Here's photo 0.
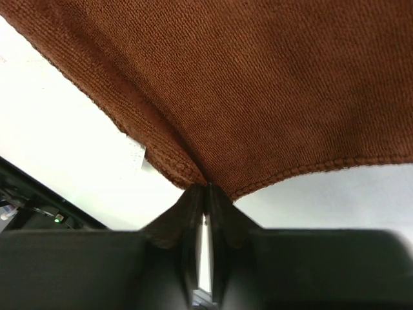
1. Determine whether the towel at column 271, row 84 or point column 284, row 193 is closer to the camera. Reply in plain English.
The towel at column 271, row 84 is nearer.
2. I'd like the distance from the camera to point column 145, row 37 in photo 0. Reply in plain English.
It's roughly 10.9 cm from the lens.
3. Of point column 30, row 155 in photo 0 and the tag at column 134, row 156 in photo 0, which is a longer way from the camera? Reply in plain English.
Point column 30, row 155 in photo 0.
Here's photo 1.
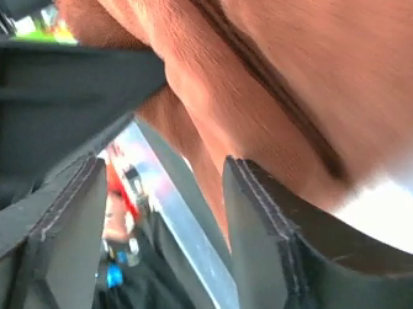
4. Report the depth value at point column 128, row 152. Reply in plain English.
Maybe 89.0 cm.
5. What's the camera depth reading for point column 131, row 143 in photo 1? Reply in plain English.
The depth is 75.0 cm.
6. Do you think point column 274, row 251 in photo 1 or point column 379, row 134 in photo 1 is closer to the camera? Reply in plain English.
The nearer one is point column 274, row 251 in photo 1.
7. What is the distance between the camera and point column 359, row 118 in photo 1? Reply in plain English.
Around 12.6 cm.
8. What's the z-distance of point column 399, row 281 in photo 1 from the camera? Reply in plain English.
4.4 cm or so.
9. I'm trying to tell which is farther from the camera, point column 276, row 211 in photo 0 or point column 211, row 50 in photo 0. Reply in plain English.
It would be point column 276, row 211 in photo 0.
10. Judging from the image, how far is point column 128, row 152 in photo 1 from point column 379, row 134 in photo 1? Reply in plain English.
Around 78.9 cm.
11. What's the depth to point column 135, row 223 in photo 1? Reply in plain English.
Roughly 118.8 cm.
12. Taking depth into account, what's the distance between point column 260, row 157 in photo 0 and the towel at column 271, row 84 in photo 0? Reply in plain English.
I get 4.4 cm.
